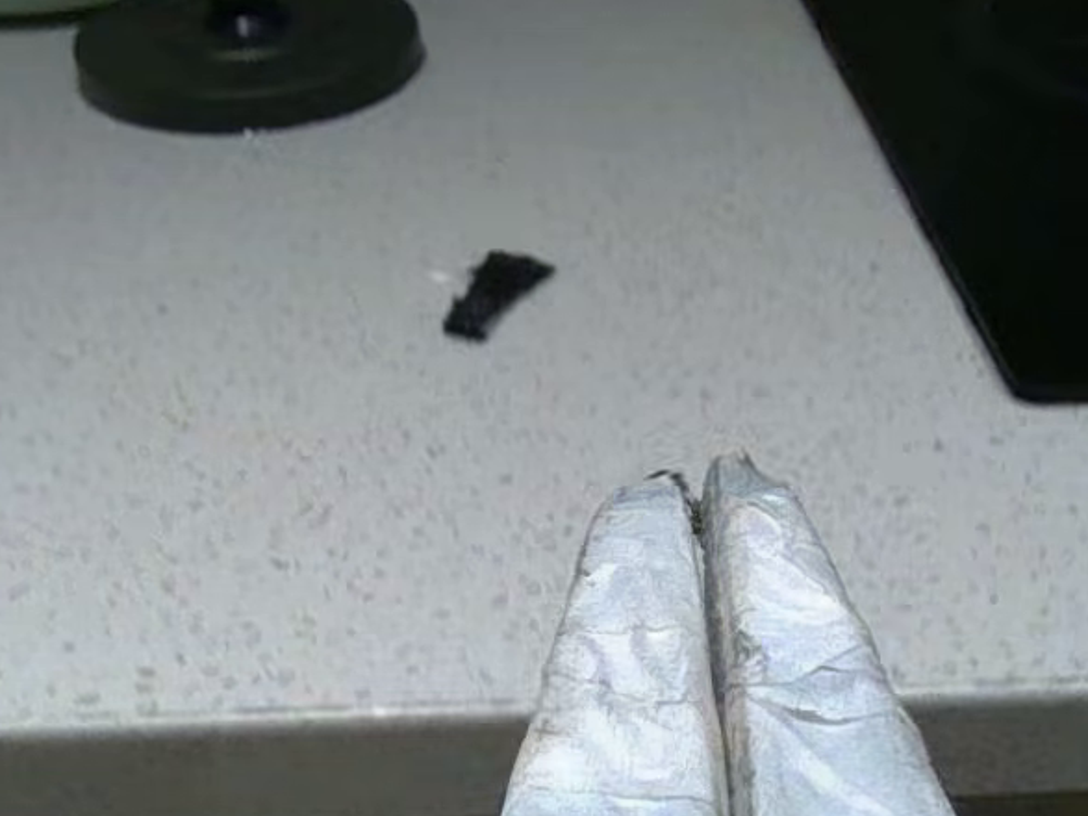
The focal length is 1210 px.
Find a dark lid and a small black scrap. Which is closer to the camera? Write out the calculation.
Dark lid: pixel (234, 52), depth: about 46.9 cm
Small black scrap: pixel (505, 275), depth: about 38.1 cm
Compare the depths: 38.1 < 46.9
Answer: small black scrap
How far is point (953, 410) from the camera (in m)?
0.335
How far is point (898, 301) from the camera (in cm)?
37.5
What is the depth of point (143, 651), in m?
0.269
